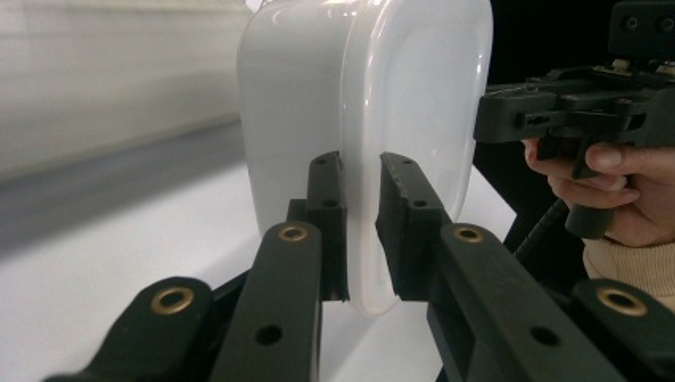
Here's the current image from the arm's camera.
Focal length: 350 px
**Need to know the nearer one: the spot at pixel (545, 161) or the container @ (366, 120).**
the container @ (366, 120)

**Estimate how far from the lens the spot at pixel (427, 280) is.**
0.084 m

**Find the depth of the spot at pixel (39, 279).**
0.187 m

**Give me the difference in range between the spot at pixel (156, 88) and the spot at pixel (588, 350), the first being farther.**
0.232 m

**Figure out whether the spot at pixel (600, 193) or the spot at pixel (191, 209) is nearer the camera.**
the spot at pixel (600, 193)

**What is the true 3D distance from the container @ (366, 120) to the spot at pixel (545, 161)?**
0.172 m

